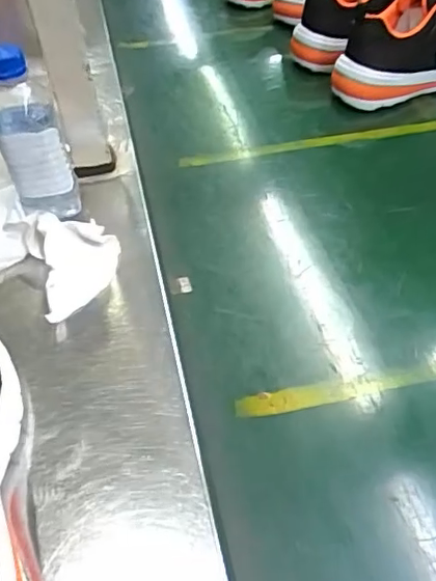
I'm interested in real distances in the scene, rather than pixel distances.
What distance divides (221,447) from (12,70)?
1.179ft

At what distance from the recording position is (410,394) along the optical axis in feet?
1.46

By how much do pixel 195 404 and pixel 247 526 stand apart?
0.343ft

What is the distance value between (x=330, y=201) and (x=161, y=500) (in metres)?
0.37

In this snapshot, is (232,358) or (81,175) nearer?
(232,358)

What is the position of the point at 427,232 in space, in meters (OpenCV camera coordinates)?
(0.206, -0.056, 0.573)

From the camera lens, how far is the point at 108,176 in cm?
64.5

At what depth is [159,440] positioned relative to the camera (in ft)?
1.34

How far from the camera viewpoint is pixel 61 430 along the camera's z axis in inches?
16.60

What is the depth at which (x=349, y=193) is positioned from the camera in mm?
634

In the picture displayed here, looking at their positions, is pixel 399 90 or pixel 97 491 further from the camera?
pixel 399 90

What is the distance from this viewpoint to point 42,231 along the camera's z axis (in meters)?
0.55

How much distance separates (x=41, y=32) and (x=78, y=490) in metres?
0.41

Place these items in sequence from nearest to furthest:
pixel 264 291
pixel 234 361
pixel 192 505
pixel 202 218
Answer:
pixel 192 505, pixel 234 361, pixel 264 291, pixel 202 218

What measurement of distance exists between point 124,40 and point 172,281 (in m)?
0.55

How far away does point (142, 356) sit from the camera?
1.532 feet

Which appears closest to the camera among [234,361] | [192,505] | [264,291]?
[192,505]

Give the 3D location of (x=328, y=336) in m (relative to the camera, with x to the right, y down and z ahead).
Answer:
(0.095, 0.040, 0.497)

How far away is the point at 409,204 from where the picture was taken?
607 millimetres

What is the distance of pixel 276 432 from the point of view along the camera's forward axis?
0.43 m

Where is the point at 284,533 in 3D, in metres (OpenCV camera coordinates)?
(0.045, 0.163, 0.387)

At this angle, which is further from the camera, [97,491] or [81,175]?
[81,175]

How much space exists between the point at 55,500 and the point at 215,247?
29.0cm
